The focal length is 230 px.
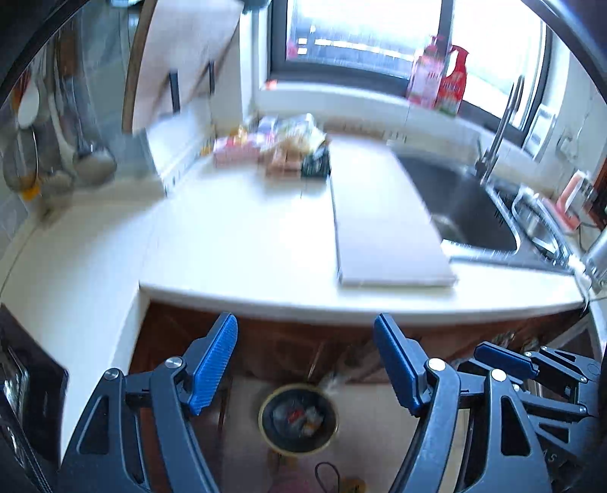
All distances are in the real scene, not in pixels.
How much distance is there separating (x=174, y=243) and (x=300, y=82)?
61.9 centimetres

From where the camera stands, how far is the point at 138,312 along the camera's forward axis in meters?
0.245

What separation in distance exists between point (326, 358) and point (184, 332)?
0.291 m

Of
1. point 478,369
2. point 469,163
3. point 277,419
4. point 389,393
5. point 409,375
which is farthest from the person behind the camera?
point 389,393

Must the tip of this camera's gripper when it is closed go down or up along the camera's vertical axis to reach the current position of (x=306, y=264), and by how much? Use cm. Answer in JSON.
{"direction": "up", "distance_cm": 2.6}

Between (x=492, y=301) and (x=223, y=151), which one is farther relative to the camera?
(x=223, y=151)

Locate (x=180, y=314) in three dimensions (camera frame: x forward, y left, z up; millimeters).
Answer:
(347, 205, -95)

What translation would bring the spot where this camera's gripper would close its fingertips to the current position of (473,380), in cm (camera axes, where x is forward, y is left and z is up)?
(-6.5, -7.0, -1.5)

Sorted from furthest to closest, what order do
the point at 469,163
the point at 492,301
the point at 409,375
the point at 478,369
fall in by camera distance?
the point at 469,163 → the point at 492,301 → the point at 478,369 → the point at 409,375

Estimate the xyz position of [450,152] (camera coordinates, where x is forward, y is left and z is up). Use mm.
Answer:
(594, -484, 343)

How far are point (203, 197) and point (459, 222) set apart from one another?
2.356 feet

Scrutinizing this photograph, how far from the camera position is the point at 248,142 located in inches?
16.54

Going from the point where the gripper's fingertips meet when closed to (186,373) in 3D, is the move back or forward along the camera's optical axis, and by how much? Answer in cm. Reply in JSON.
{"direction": "back", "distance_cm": 6.0}

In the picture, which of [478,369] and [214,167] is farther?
[214,167]

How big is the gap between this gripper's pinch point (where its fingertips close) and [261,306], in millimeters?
133

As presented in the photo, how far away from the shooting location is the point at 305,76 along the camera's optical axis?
22.32 inches

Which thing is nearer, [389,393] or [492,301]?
[492,301]

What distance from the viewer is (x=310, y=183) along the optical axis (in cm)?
39.3

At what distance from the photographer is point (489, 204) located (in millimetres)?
491

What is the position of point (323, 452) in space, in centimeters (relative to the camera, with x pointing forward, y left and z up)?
(65.5, -8.1, -73.6)

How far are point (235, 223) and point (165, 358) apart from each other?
0.275m

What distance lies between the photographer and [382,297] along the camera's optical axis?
0.257m

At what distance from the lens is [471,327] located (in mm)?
329

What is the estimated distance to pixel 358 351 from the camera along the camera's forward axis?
0.367 metres

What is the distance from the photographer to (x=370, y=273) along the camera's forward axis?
0.880ft

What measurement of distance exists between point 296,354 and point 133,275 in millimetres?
316

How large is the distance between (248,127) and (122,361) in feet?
1.829
